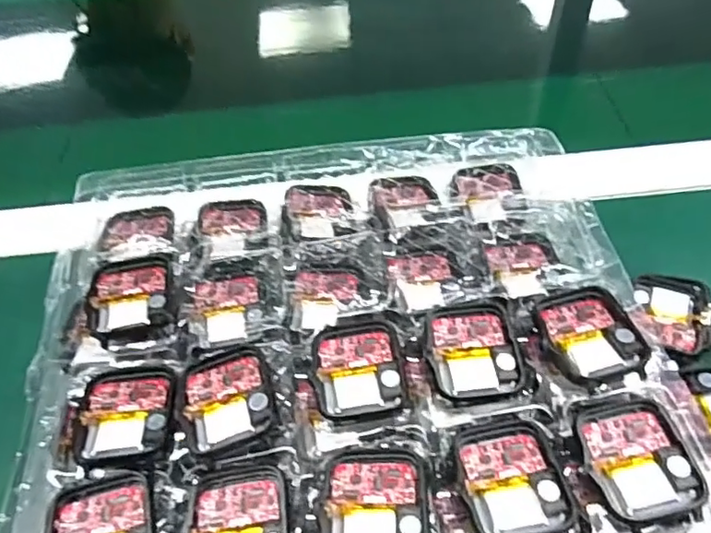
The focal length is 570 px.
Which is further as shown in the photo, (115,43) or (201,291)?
(115,43)

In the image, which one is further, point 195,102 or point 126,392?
point 195,102

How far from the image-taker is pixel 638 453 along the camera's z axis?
0.693 ft

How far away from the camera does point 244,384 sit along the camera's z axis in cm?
23.6

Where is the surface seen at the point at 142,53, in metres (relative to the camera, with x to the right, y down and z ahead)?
(-0.372, -0.373, 1.014)

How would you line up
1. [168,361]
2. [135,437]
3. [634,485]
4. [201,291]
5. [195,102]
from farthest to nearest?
[195,102]
[201,291]
[168,361]
[135,437]
[634,485]

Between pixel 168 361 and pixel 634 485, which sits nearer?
pixel 634 485

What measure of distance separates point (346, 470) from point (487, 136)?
20.6cm

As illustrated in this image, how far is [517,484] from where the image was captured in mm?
208

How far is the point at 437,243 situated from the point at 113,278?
0.520ft

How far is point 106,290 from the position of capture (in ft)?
0.885

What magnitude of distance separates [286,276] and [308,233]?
36 millimetres

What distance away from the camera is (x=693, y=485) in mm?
200

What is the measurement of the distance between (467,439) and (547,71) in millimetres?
703

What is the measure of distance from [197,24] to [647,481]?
1095mm

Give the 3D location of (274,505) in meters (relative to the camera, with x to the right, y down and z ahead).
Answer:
(-0.030, 0.088, 0.210)

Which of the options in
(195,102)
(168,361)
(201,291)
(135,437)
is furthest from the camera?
(195,102)

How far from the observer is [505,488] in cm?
20.7

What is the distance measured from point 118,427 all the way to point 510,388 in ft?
0.524

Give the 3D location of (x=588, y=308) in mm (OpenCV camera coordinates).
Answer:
(102, 18, 246)

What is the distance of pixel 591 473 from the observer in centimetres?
20.5

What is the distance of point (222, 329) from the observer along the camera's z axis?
0.272 m

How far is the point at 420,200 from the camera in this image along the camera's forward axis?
1.046 feet
